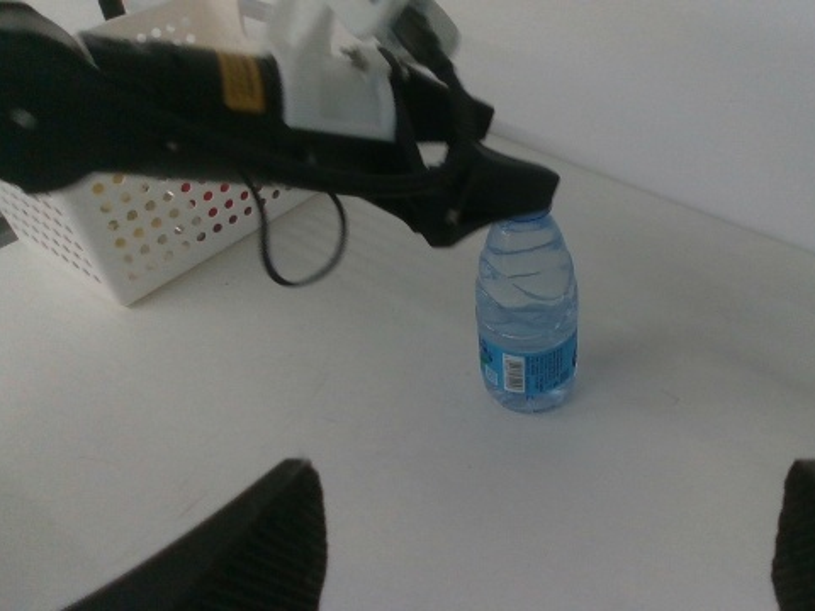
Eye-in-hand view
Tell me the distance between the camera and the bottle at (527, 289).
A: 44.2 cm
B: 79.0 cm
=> A
